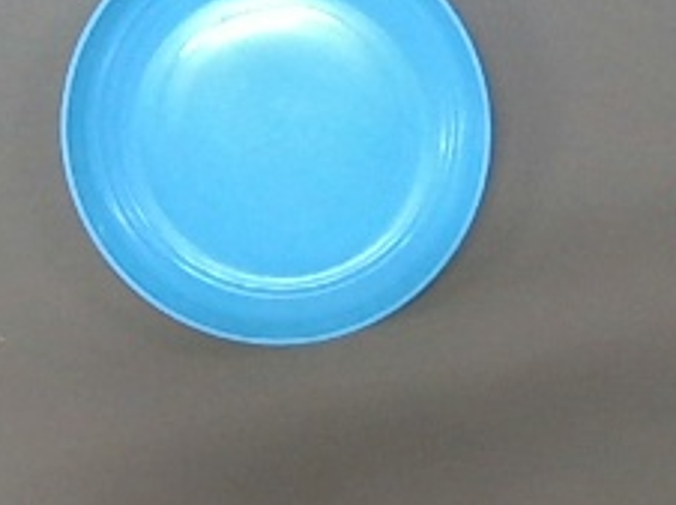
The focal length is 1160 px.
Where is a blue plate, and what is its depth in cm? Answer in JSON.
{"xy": [273, 91], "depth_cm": 54.8}
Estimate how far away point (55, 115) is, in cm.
55.7
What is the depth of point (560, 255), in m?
0.566
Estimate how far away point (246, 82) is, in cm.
54.7
